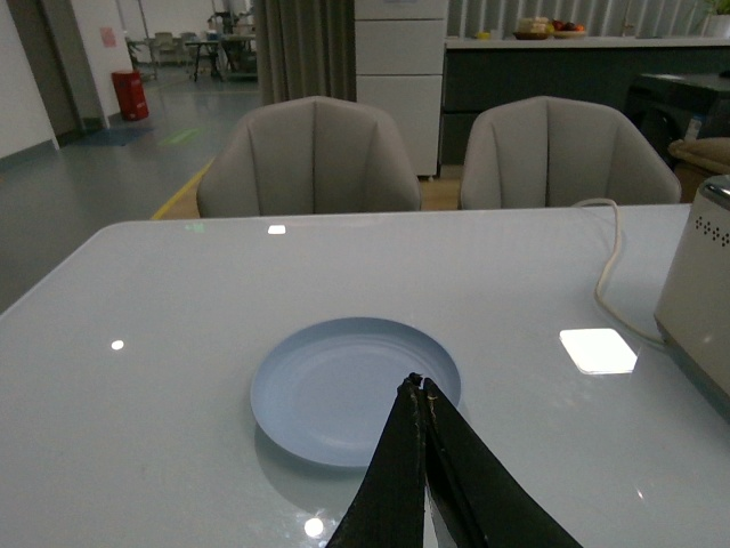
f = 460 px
<question>Note to self: check how much farther the spot at pixel (501, 152) is from the camera than the spot at pixel (587, 518). I need it in millimetres.</question>
<answer>651</answer>
<question>Note to self: check how much farther the spot at pixel (566, 167) is from the camera than the spot at pixel (350, 376). I need it in millimetres.</question>
<answer>551</answer>
<question>Note to self: check how much farther the spot at pixel (556, 180) is from the camera than the spot at pixel (489, 453). I need it in millimetres.</question>
<answer>956</answer>
<question>Can you tell how far the spot at pixel (381, 508) is from the camera, in millimetres?</question>
<answer>64</answer>
<question>Measure how far the spot at pixel (587, 518) and the spot at pixel (381, 508) are from each other. I need it in millimetres.</question>
<answer>351</answer>
